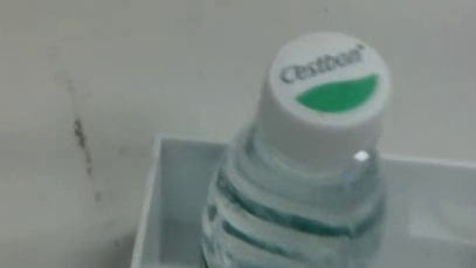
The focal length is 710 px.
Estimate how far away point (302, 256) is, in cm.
24.6
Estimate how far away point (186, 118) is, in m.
0.409
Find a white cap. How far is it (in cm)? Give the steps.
Location: (328, 83)
Endpoints: (307, 164), (341, 34)
Span in pixels = √((341 − 307)² + (164 − 34)²) = 134 px
True span ≈ 3.9 cm
Depth = focal length × true span / span in pixels = 710 × 3.9 / 134 = 20.7 cm
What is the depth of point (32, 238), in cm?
37.7
